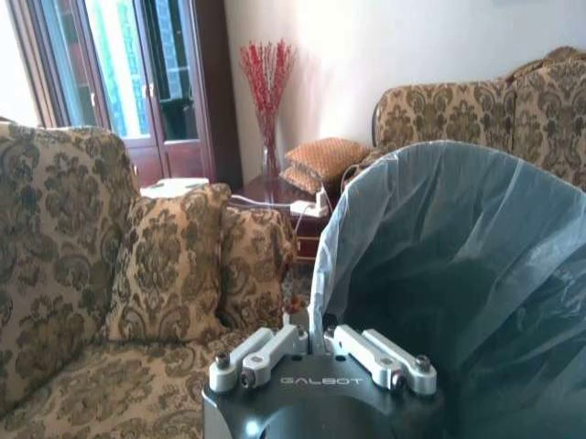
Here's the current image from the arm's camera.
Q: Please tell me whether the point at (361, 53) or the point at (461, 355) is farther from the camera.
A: the point at (361, 53)
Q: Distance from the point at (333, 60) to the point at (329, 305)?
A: 226 cm
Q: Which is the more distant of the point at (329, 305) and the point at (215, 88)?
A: the point at (215, 88)
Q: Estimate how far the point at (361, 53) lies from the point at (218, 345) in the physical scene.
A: 187 cm
